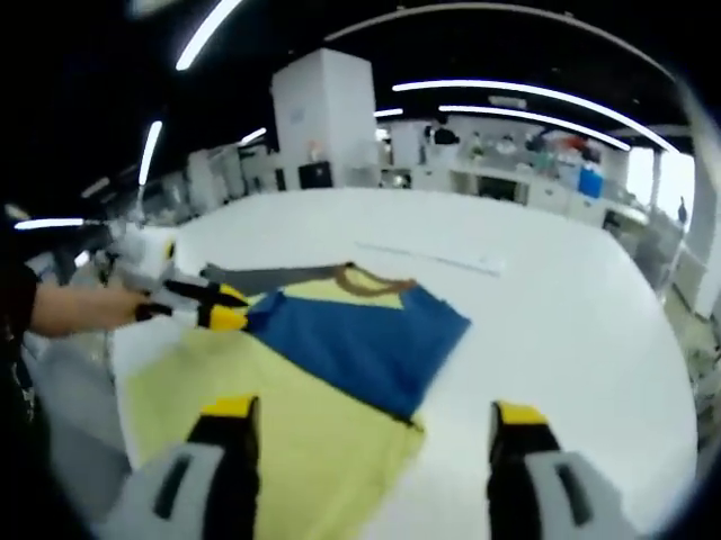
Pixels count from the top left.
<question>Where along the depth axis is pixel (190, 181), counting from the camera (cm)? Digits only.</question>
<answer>378.0</answer>
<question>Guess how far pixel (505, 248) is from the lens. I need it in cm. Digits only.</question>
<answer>45.0</answer>
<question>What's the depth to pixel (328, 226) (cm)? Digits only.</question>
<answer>63.8</answer>
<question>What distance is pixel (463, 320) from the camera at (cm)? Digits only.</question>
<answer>28.3</answer>
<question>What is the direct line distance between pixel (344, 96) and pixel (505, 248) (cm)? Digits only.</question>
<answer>312.2</answer>
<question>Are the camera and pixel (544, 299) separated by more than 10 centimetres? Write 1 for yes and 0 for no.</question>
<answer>1</answer>
